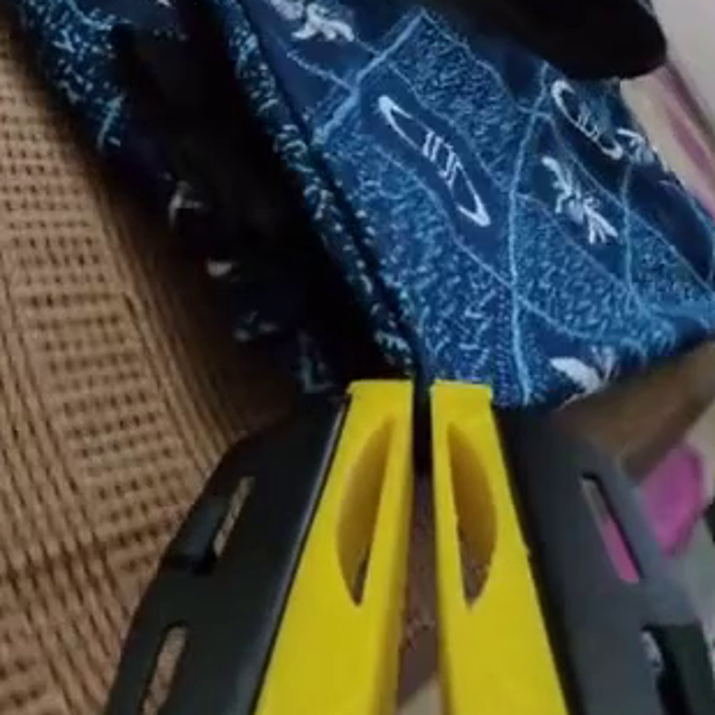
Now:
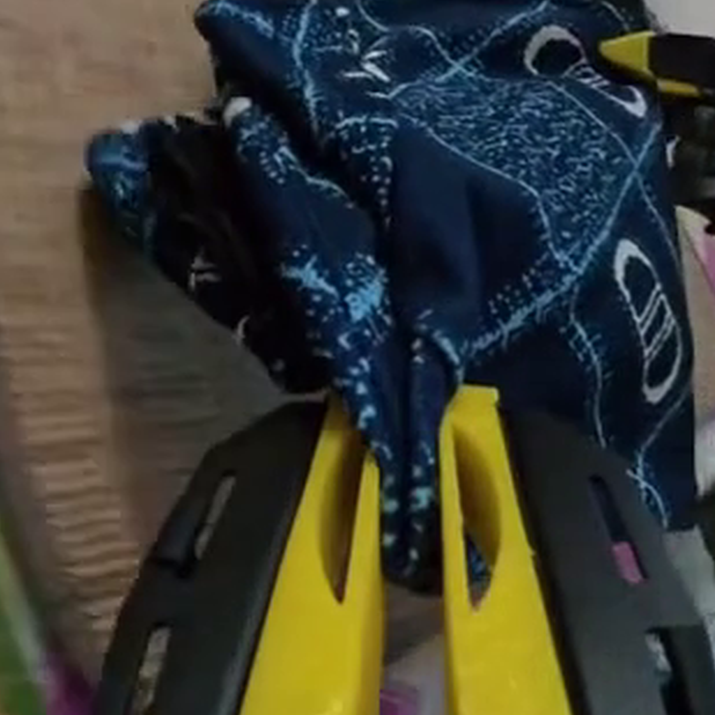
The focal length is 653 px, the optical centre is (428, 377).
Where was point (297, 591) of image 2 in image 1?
moved
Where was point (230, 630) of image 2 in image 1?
on the gripper
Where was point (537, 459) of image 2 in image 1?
on the gripper
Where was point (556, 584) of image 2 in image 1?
on the gripper
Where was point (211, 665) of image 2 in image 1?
on the gripper
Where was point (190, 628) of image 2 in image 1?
on the gripper
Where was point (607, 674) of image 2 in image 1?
on the gripper
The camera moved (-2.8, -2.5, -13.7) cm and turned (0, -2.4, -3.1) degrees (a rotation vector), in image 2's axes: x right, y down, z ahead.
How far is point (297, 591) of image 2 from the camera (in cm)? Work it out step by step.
Match in image 1: it moved, so can't triangulate
Depth ≈ 8.0 cm
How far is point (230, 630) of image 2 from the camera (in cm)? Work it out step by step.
Match in image 1: it moves with the camera, so can't triangulate
Depth ≈ 7.3 cm
